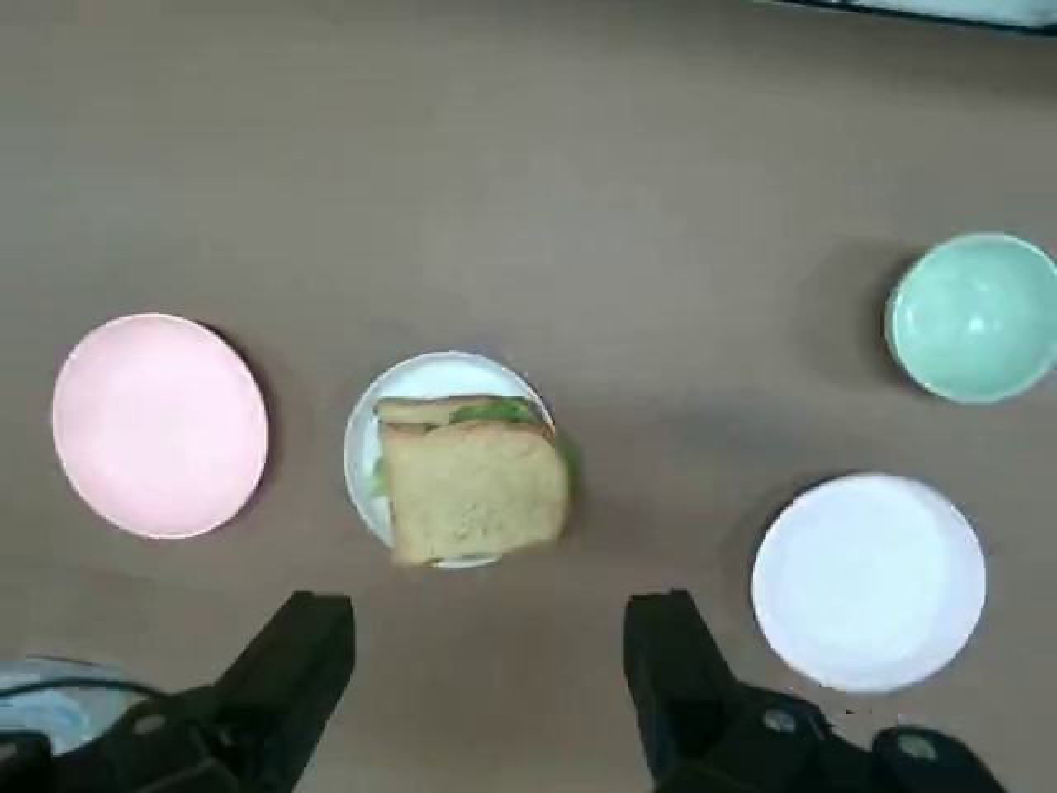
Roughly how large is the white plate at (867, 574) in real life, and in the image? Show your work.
Actual size ≈ 18.9 cm
Opposite edges: (752, 583), (985, 583)
Size in pixels = 985 - 752 = 233 px
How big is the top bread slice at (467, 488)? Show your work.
Actual size ≈ 14.1 cm
Opposite edges: (390, 496), (569, 478)
Size in pixels = sqrt((569 - 390)^2 + (496 - 478)^2) = 180 px
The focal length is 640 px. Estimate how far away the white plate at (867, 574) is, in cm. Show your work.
Depth = focal length * actual size / size in pixels = 640 * 18.9 / 233 = 51.9 cm
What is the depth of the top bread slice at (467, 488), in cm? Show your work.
Depth = focal length * actual size / size in pixels = 640 * 14.1 / 180 = 50.1 cm
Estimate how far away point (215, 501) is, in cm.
57.3
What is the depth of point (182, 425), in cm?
57.3
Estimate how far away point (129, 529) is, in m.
0.565
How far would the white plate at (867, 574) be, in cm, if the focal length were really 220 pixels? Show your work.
Depth = focal length * actual size / size in pixels = 220 * 18.9 / 233 = 17.8 cm
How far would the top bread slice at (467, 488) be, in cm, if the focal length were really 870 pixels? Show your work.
Depth = focal length * actual size / size in pixels = 870 * 14.1 / 180 = 68.2 cm
